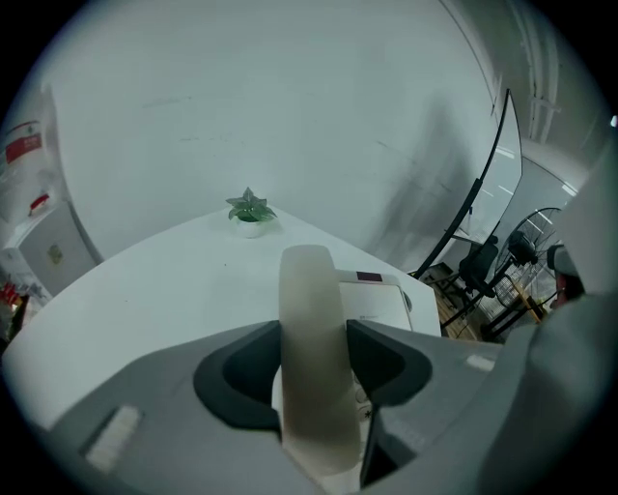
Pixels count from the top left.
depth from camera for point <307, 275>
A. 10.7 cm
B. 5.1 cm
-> A
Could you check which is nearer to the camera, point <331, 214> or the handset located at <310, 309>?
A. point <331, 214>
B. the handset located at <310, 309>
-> B
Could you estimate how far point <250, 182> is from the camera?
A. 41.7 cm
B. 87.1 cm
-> A
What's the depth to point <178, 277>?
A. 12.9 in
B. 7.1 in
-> B
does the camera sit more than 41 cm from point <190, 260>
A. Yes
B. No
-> B
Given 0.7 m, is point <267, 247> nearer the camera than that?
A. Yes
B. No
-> A
